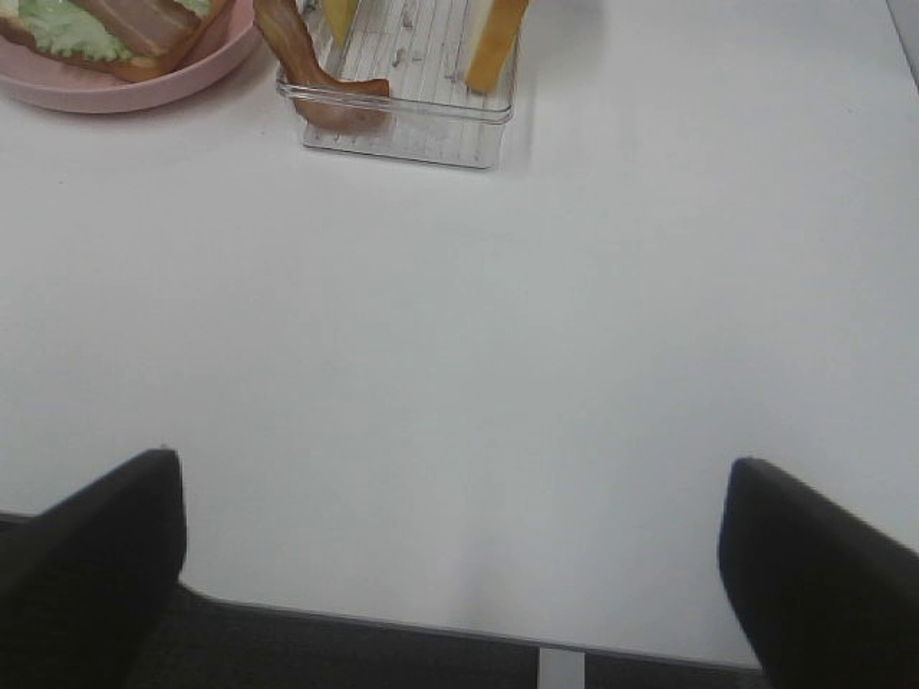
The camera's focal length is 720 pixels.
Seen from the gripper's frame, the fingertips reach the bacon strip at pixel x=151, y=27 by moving 17.8 cm left, 8.0 cm up and 37.3 cm forward.
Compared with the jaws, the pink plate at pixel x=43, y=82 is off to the left.
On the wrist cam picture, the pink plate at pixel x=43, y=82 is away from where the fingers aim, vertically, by 4.9 cm up.
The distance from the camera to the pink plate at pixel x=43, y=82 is 43.9 cm.
